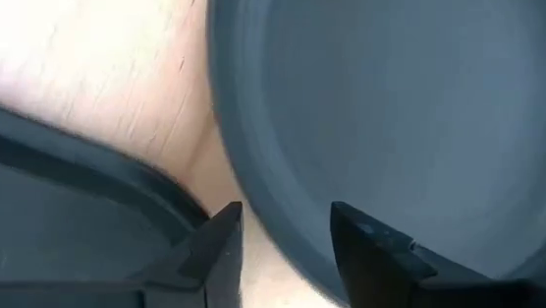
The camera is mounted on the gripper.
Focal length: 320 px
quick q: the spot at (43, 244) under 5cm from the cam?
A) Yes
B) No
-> B) No
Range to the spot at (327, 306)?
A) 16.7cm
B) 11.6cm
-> A) 16.7cm
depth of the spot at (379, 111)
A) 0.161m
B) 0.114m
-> A) 0.161m
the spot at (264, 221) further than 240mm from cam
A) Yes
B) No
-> B) No
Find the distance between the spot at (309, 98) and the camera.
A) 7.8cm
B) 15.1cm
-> B) 15.1cm
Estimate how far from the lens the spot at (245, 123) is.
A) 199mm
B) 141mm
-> B) 141mm
